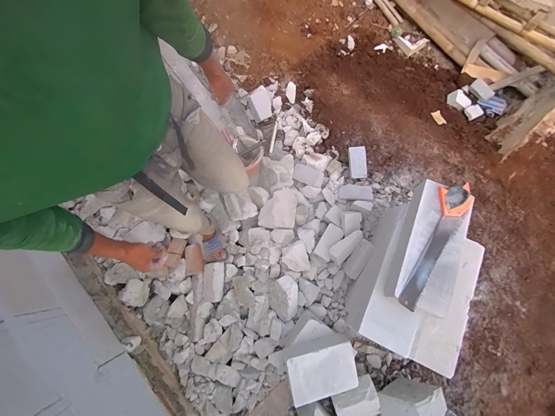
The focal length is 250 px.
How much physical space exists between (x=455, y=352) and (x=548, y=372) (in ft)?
2.411

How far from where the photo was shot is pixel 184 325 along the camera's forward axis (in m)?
1.318

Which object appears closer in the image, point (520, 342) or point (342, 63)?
point (520, 342)

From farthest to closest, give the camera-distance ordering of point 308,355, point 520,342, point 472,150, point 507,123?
point 507,123
point 472,150
point 520,342
point 308,355

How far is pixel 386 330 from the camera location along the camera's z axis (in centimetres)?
94.7

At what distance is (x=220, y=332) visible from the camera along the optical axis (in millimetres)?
1310

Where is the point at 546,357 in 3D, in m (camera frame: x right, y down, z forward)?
(1.355, 0.756, 1.263)

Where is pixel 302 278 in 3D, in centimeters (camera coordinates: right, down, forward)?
(13.4, 38.1, 135.1)

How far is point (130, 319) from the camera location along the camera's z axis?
1275 millimetres

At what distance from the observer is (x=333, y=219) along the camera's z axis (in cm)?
141.5

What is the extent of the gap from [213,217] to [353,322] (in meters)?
0.936

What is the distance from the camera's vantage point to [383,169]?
1.651 meters

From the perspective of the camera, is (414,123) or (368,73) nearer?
(414,123)

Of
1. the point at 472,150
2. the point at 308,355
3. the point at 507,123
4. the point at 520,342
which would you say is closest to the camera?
the point at 308,355

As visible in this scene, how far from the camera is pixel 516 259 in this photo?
141.6cm

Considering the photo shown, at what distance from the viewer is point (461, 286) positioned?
1.084 metres

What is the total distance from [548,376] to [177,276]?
1.945m

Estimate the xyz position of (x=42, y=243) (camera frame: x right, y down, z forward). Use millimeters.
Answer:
(-421, 63, 447)

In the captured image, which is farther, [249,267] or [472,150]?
[472,150]

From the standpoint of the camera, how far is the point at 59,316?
38.12 inches

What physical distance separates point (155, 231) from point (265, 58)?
5.426ft

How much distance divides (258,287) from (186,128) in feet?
3.171

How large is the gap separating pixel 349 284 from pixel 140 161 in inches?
46.37
